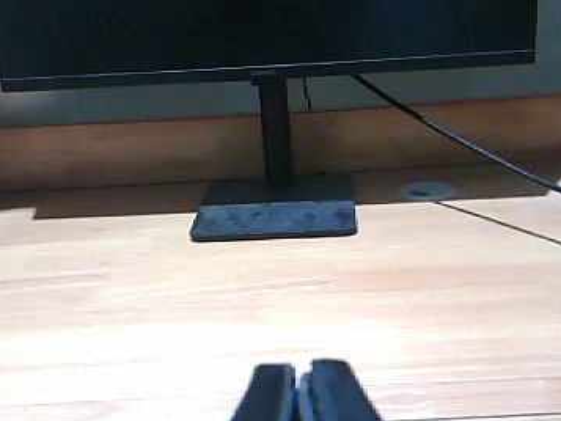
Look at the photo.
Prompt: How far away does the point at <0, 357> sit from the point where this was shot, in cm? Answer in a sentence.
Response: The z-distance from the camera to the point at <0, 357> is 61 centimetres.

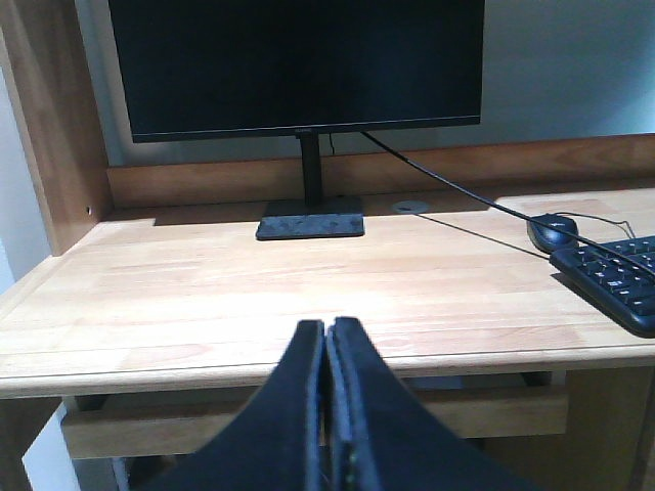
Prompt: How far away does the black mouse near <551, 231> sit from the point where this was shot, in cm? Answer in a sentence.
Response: The z-distance from the camera to the black mouse near <551, 231> is 71 centimetres.

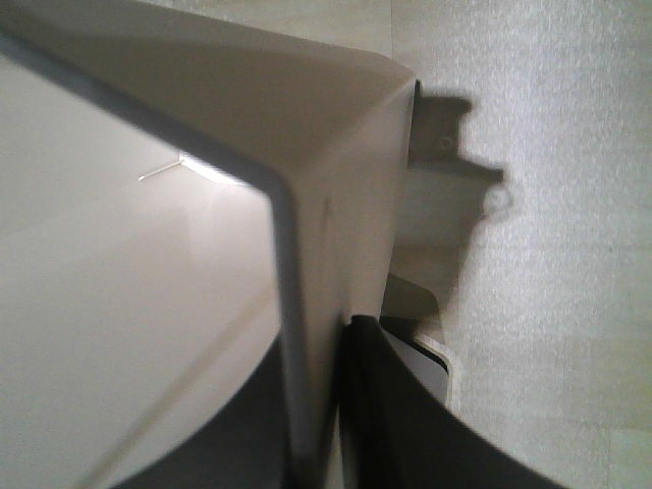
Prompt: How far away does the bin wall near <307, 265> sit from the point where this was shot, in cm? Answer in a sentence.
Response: The z-distance from the camera to the bin wall near <307, 265> is 9 centimetres.

